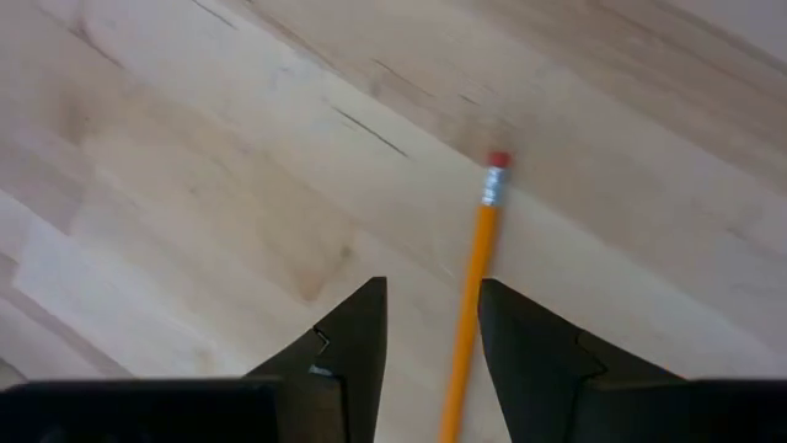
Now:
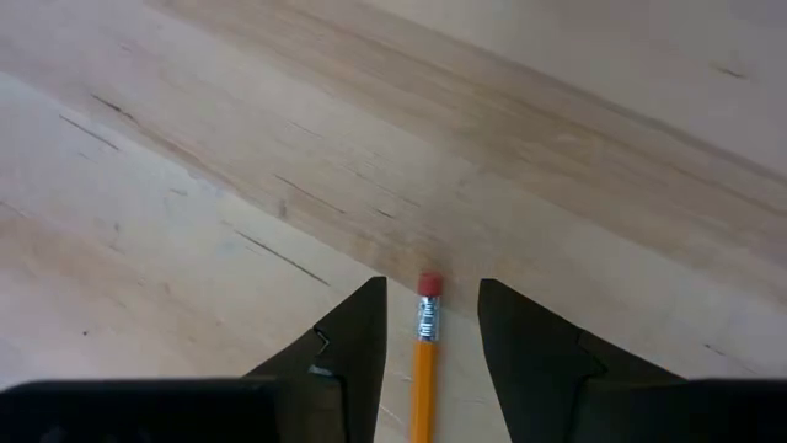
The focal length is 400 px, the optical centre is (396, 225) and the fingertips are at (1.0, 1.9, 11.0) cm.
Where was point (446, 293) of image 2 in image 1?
[511, 170]
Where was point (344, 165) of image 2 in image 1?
[436, 54]
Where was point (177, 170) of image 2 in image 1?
[286, 50]
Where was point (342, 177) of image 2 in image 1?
[433, 64]
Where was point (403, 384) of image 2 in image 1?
[463, 245]
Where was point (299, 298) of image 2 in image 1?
[382, 169]
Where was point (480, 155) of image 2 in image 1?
[557, 52]
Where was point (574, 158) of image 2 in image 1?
[639, 58]
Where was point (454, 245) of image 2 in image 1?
[524, 129]
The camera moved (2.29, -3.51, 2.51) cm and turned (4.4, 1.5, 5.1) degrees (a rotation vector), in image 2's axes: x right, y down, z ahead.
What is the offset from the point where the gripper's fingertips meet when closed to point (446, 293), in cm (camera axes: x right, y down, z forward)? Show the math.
Match in image 1: (511, 170)
Lens distortion: small
Corrected for the turn = (511, 170) rotated by (-4.4, -1.5, -5.1) degrees = (495, 192)
Parallax in y = 192 - 293 = -101 px
Pixels from centre = 192 - 225 = -33 px
Depth = (focal length * move down - pixels from centre * move ahead) / parallax = (400 * (-3.51) - (-33) * 2.51) / (-101) = (-1404 - (-82.83)) / (-101) = -1321.17 / (-101) = 13.1 cm
Right of the camera = (x - centre x) * depth / focal length = (446 - 396) * 13.1 / 400 = 1.6 cm
Down from the camera = (y - centre y) * depth / focal length = (293 - 225) * 13.1 / 400 = 2.2 cm
From the fingertips = (right, down, depth) - fingertips = (1.6, 2.2, 13.1) - (1.0, 1.9, 11.0) = (0.6, 0.3, 2.1) cm
Between the fingers? no
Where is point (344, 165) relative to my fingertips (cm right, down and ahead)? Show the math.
Match in image 1: (436, 54)
Lens distortion: small
Corrected for the turn = (436, 54) rotated by (-4.4, -1.5, -5.1) degrees = (411, 87)
Parallax in y = 87 - 165 = -78 px
Pixels from centre = 87 - 225 = -138 px
Depth = (focal length * move down - pixels from centre * move ahead) / parallax = (400 * (-3.51) - (-138) * 2.51) / (-78) = (-1404 - (-346.38)) / (-78) = -1057.62 / (-78) = 13.6 cm
Right of the camera = (x - centre x) * depth / focal length = (344 - 396) * 13.6 / 400 = -1.8 cm
Down from the camera = (y - centre y) * depth / focal length = (165 - 225) * 13.6 / 400 = -2.0 cm
From the fingertips = (right, down, depth) - fingertips = (-1.8, -2.0, 13.6) - (1.0, 1.9, 11.0) = (-2.8, -3.9, 2.6) cm
Between the fingers? no
